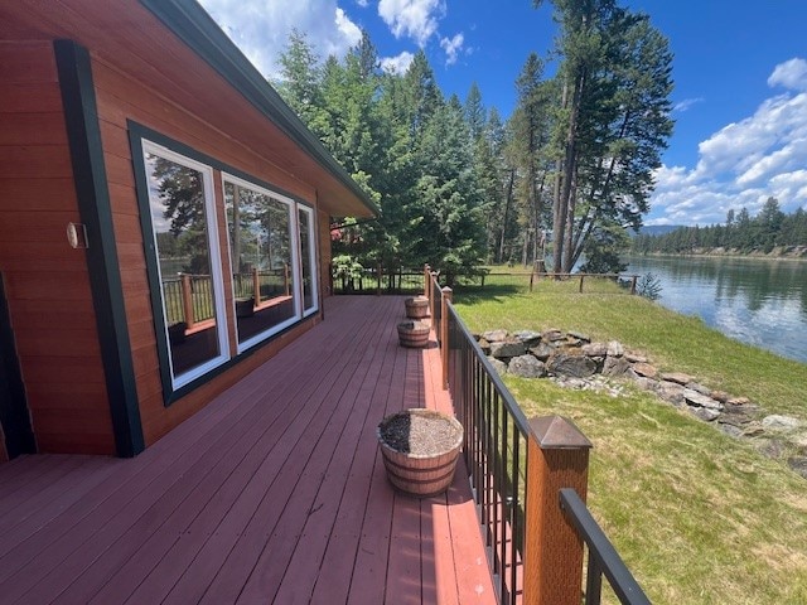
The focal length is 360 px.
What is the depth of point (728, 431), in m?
4.854
